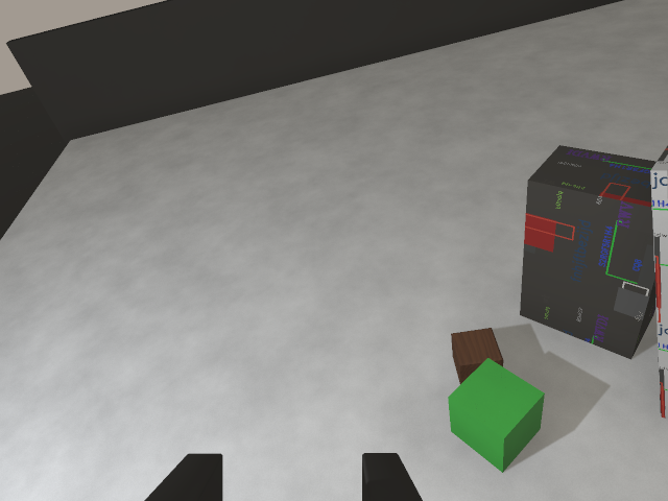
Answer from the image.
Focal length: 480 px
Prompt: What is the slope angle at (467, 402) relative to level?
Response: 1°

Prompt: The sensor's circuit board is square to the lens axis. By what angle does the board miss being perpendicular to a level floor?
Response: 38°

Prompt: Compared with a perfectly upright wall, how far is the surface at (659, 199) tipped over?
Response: 0°

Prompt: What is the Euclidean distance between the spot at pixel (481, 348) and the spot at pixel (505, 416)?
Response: 6 centimeters

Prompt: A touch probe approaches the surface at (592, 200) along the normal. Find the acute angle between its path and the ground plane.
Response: 1°

